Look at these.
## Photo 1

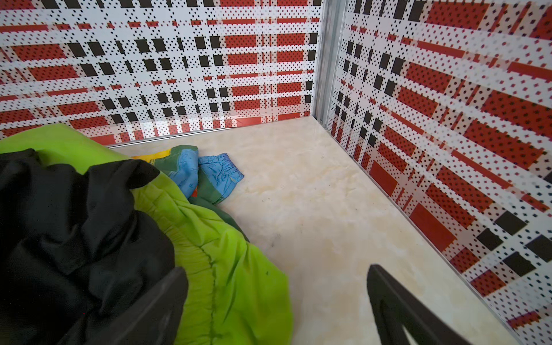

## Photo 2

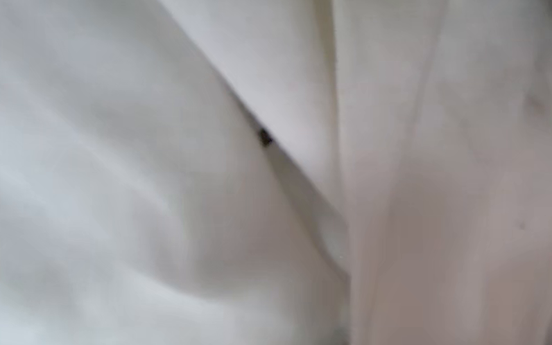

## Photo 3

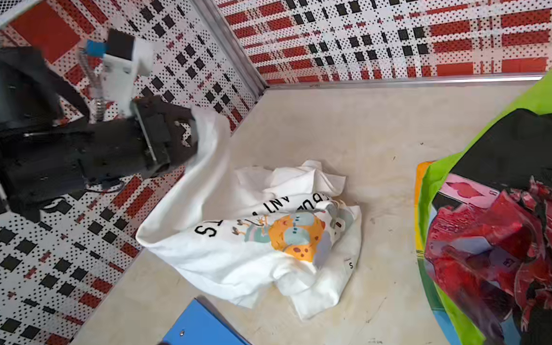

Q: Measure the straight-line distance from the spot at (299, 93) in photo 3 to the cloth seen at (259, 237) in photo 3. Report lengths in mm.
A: 472
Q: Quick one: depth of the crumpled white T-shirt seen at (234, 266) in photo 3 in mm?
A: 385
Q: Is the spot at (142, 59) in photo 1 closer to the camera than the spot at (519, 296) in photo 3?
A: No
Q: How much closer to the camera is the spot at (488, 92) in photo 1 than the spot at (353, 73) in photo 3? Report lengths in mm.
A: 513
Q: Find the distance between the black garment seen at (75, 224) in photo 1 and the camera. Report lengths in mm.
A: 129
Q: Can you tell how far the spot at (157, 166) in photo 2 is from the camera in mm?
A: 79
